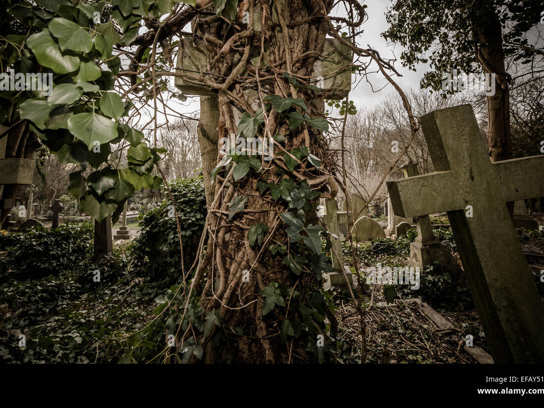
The segment joining the grave marker near (428, 240) and point (518, 265) has a length of 7ft.
From the camera, point (238, 77) is more distant than point (13, 50) by 1ft.
Along the camera's viewing axis, the grave marker near (428, 240) is 10ft out.
